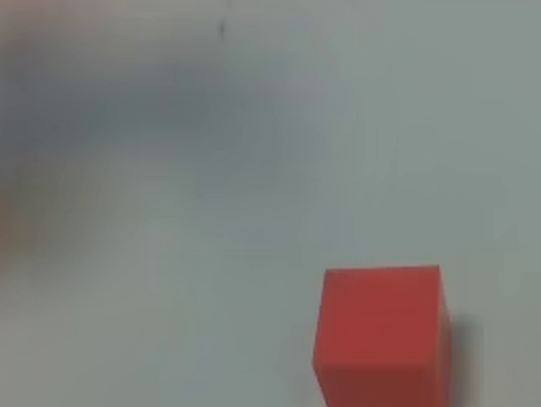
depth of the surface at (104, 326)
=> 47.4 centimeters.
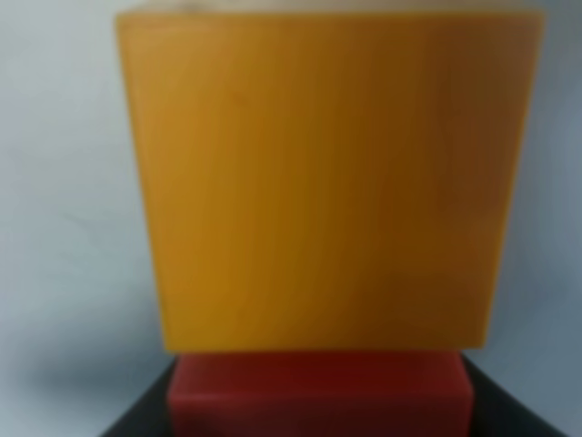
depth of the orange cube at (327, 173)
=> 7.4 centimeters.
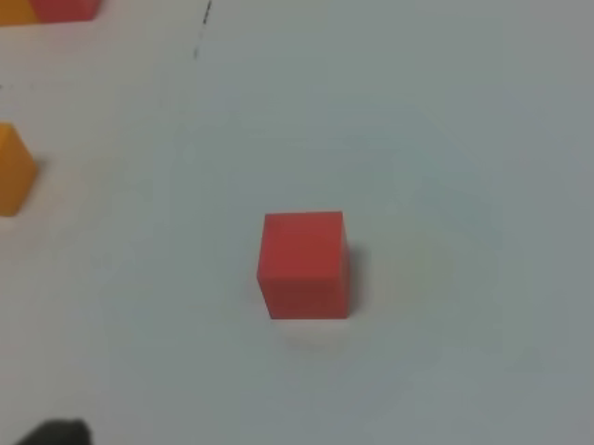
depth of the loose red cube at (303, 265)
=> 39.4 centimeters.
